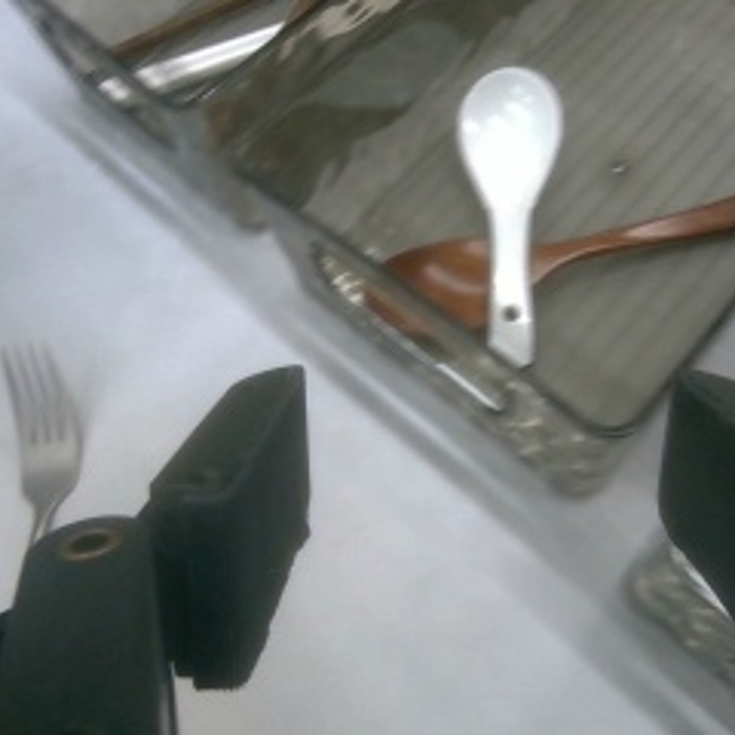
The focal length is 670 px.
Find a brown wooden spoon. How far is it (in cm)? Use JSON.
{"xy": [442, 267], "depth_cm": 25.3}
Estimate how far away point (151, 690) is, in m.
0.05
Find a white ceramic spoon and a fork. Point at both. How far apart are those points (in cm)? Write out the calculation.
White ceramic spoon: at (509, 114), depth ≈ 28.1 cm
Fork: at (50, 430), depth ≈ 26.8 cm
Difference across the image ≈ 22.9 cm
Depth difference = 28.1 - 26.8 = 1.3 cm
Total distance = √(difference across the image² + depth difference²) = √(22.9² + 1.3²) = 22.9 cm
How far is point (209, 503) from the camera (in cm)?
6.7
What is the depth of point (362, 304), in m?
0.24
